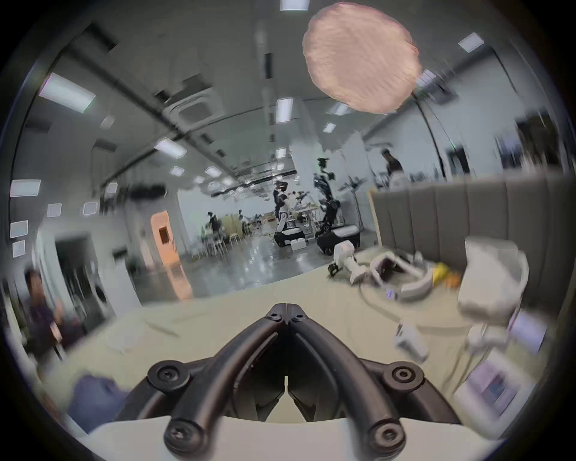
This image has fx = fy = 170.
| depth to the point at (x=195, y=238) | 6474 mm |
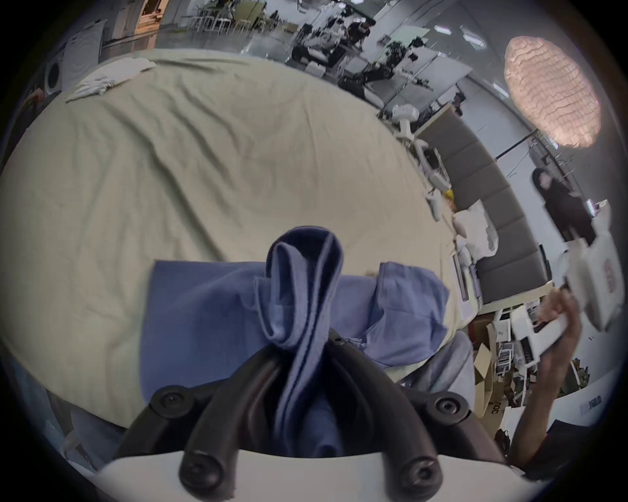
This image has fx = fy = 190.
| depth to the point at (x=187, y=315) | 135 mm |
